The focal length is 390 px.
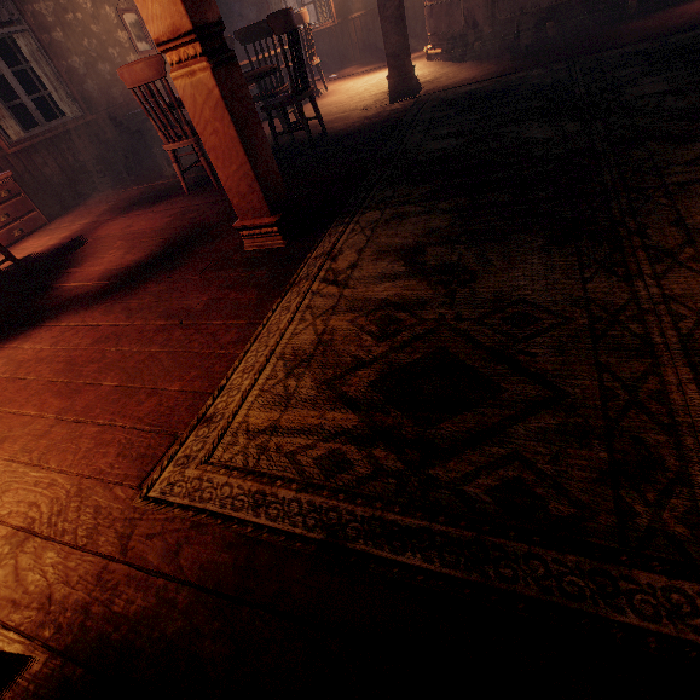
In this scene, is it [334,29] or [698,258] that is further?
[334,29]

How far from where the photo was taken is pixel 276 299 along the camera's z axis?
2.25m

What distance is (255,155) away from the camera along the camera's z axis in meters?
2.49

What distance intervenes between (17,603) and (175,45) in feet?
8.49

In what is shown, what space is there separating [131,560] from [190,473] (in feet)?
1.03

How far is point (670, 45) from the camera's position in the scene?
3.70m

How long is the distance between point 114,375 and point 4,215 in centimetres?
449

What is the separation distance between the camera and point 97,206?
5.42m

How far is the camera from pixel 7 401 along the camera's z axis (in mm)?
2211

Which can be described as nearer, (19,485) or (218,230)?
(19,485)

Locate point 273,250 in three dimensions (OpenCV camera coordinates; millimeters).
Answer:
(-538, -693, 2761)

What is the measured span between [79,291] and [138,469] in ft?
7.62

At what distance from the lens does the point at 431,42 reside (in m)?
7.02

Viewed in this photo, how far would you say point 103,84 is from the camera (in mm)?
6779

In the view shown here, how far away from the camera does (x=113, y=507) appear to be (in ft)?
4.74

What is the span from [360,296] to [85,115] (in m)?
7.13

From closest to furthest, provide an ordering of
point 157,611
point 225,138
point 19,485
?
point 157,611, point 19,485, point 225,138

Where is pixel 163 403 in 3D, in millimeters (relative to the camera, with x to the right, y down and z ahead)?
(-873, 254, 1822)

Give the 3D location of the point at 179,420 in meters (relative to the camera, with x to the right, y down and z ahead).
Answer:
(-0.75, 0.31, 1.70)

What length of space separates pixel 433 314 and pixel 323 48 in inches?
403

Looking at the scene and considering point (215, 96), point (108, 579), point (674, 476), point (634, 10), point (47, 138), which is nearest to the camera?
point (674, 476)

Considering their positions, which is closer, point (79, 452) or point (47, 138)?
point (79, 452)

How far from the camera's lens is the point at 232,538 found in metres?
1.22
